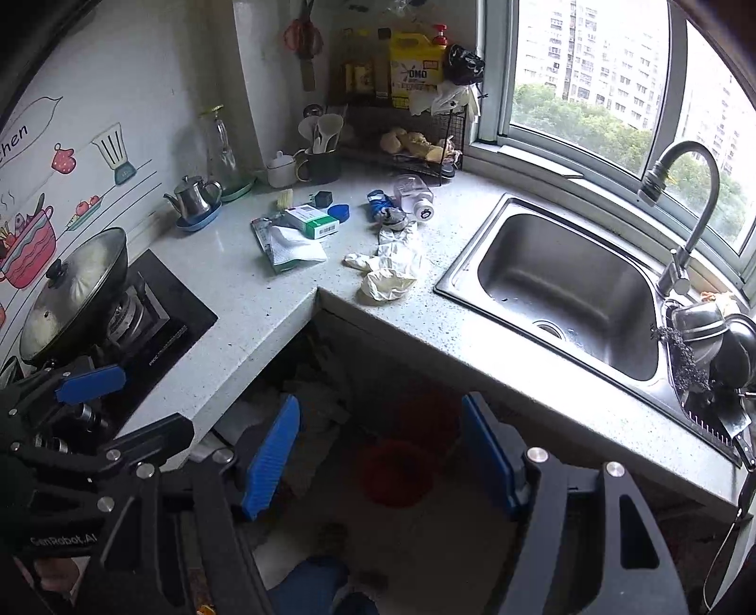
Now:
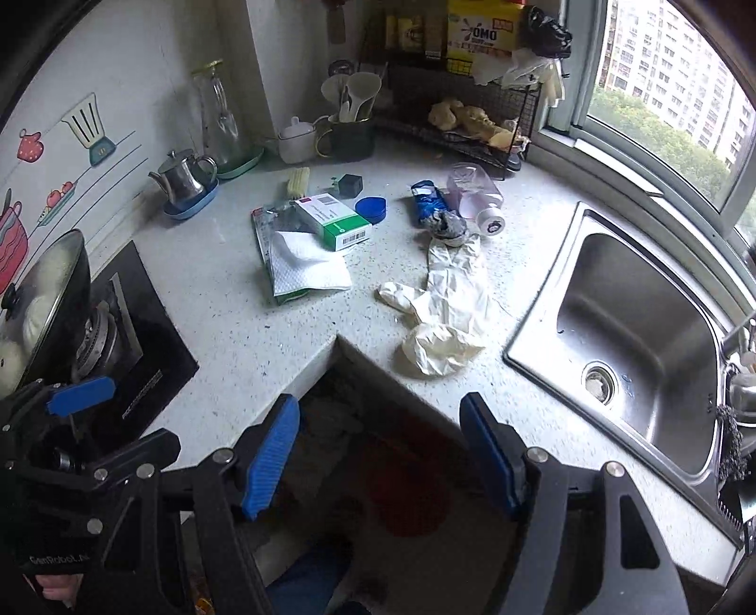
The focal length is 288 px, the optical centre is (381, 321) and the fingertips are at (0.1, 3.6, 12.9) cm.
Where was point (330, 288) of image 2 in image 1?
[312, 260]
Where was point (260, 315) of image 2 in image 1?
[263, 282]
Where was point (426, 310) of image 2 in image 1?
[376, 265]
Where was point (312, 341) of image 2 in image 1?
[300, 292]
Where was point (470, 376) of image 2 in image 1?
[410, 302]
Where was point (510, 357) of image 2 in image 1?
[439, 289]
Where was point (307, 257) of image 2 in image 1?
[296, 240]
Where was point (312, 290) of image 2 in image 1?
[300, 261]
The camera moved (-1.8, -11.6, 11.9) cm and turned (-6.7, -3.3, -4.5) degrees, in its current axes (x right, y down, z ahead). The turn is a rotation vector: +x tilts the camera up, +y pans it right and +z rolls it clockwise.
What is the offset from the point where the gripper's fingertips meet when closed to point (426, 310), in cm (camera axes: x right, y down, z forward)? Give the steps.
Match in image 1: (376, 265)
Lens distortion: small
Without the rotation = (376, 265) rotated by (6.7, 3.3, 4.5) degrees = (399, 229)
Disparity in y = 229 − 310 = -81 px
Pixels from centre = 229 − 321 = -92 px
Depth = (focal length × move down − pixels from centre × move ahead) ÷ disparity = (288 × (-11.6) − (-92) × 11.9) ÷ (-81) = (-3340.8 − (-1094.8)) ÷ (-81) = -2246 ÷ (-81) = 27.7 cm
Right of the camera = (x − centre x) × depth ÷ focal length = (426 − 381) × 27.7 ÷ 288 = 4.3 cm
Down from the camera = (y − centre y) × depth ÷ focal length = (310 − 321) × 27.7 ÷ 288 = -1.1 cm
From the fingertips = (right, down, depth) − fingertips = (4.3, -1.1, 27.7) − (0.1, 3.6, 12.9) = (4.2, -4.7, 14.8) cm
Between the fingers? no
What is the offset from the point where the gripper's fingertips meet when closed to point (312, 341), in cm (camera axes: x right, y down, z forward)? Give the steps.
Match in image 1: (300, 292)
Lens distortion: small
Without the rotation = (300, 292) rotated by (6.7, 3.3, 4.5) degrees = (320, 252)
Disparity in y = 252 − 341 = -89 px
Pixels from centre = 252 − 321 = -69 px
Depth = (focal length × move down − pixels from centre × move ahead) ÷ disparity = (288 × (-11.6) − (-69) × 11.9) ÷ (-89) = (-3340.8 − (-821.1)) ÷ (-89) = -2519.7 ÷ (-89) = 28.3 cm
Right of the camera ≈ -7.0 cm
Down from the camera ≈ 2.0 cm
From the fingertips = (right, down, depth) − fingertips = (-7.0, 2.0, 28.3) − (0.1, 3.6, 12.9) = (-7.1, -1.6, 15.4) cm
Between the fingers? no
